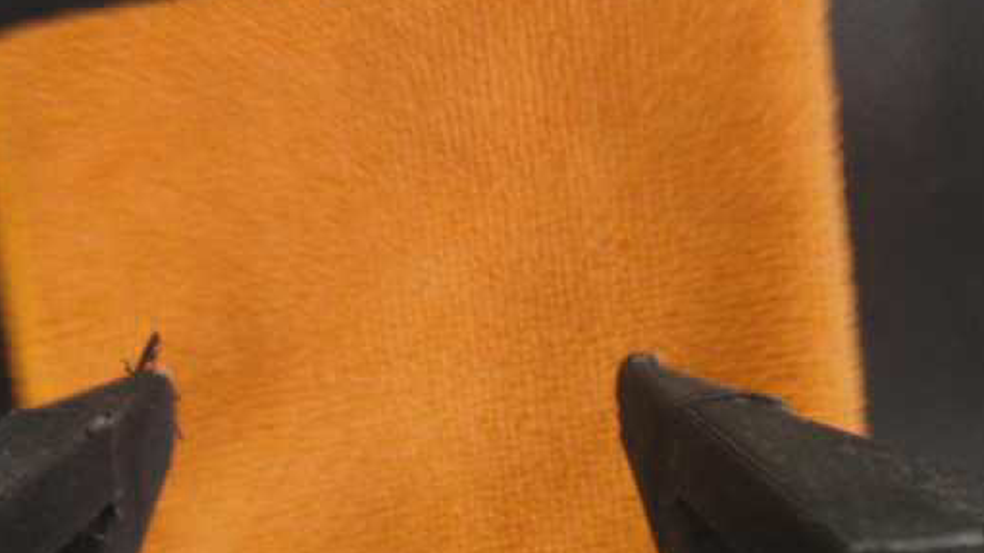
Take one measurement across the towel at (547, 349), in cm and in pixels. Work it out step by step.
True size ≈ 15.0 cm
Opposite edges: (17, 396), (854, 323)
Size in pixels = √((854 - 17)² + (396 - 323)²) = 840 px
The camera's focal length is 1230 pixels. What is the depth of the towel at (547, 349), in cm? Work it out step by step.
Distance from the camera = focal length · true size / size in pixels = 1230 · 15.0 / 840 = 22.0 cm
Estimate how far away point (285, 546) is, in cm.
21.9
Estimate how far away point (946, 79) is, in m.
0.221
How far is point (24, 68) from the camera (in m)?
0.218
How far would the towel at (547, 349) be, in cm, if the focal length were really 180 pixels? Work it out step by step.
Distance from the camera = focal length · true size / size in pixels = 180 · 15.0 / 840 = 3.2 cm
